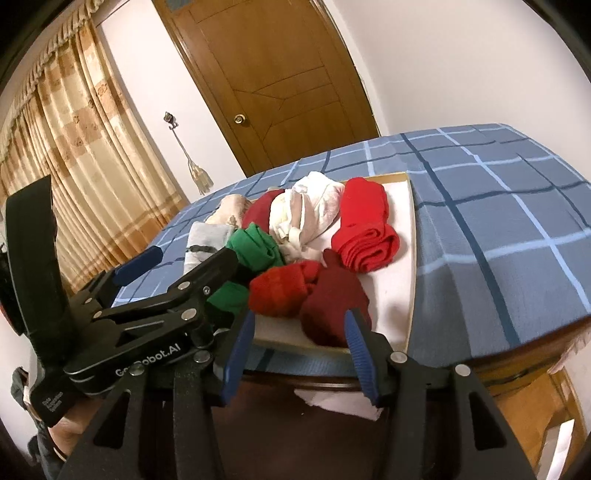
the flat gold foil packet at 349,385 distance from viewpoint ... can't see any flat gold foil packet
